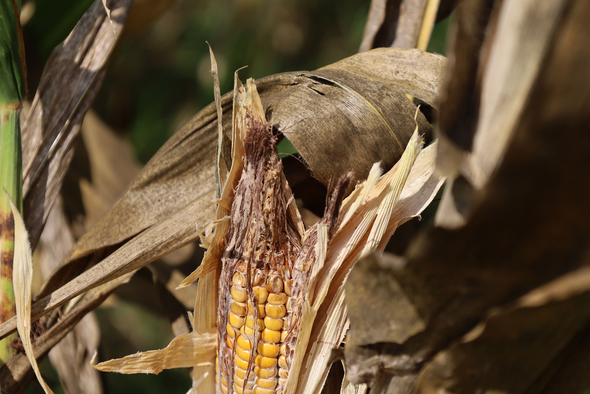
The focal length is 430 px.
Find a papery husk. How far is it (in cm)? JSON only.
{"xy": [167, 356], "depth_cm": 23.0}
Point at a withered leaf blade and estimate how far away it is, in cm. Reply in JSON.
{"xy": [198, 163], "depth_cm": 27.4}
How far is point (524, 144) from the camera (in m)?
0.114
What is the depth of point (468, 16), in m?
0.119
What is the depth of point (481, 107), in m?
0.122
